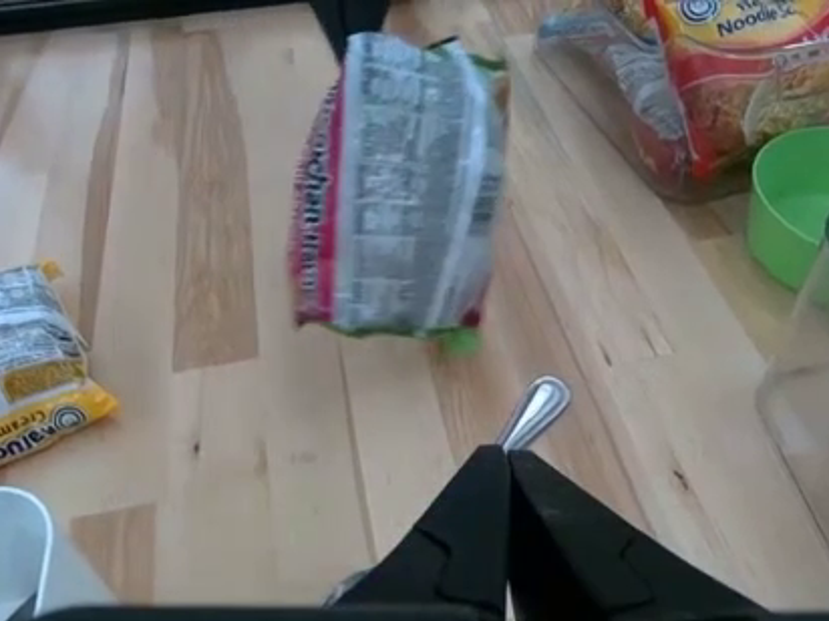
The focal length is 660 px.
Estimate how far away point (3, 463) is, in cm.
30.8
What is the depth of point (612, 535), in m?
0.073
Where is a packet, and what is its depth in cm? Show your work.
Position in the image: (399, 177)
Edge pixels: (383, 331), (412, 45)
Span in the image = √((412 - 383)² + (331 - 45)²) = 287 px
Actual span ≈ 11.7 cm
Distance = focal length · actual span / span in the image = 660 · 11.7 / 287 = 26.9 cm
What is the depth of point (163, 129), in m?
0.480
